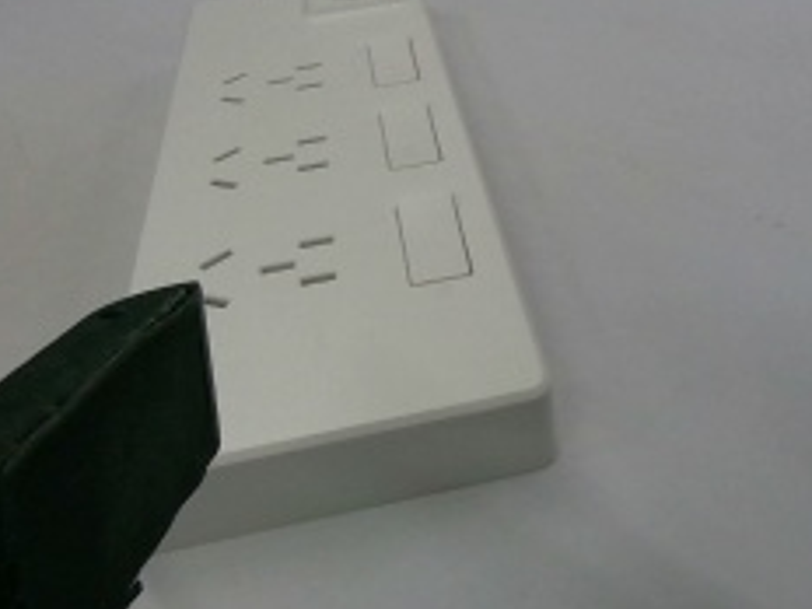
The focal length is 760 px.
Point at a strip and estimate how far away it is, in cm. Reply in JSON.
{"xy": [337, 190], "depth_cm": 18.9}
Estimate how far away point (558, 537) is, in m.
0.143
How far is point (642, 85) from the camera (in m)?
0.262
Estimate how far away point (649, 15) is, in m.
0.301
